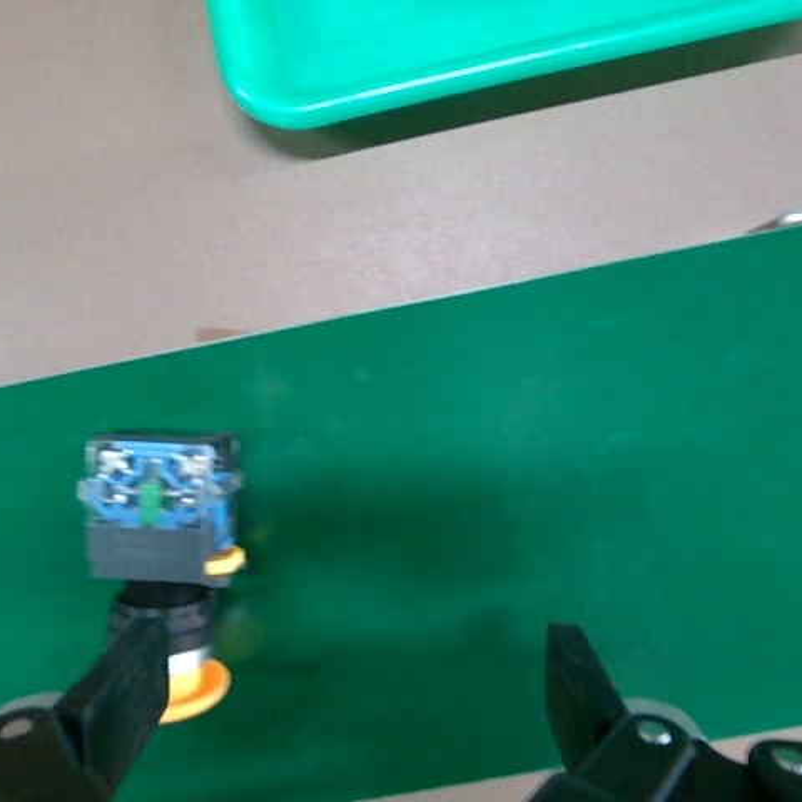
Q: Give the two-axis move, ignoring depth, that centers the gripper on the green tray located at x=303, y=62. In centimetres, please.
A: left: 2.9 cm; up: 18.6 cm
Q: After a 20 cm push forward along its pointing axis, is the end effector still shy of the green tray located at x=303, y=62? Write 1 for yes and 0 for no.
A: 0
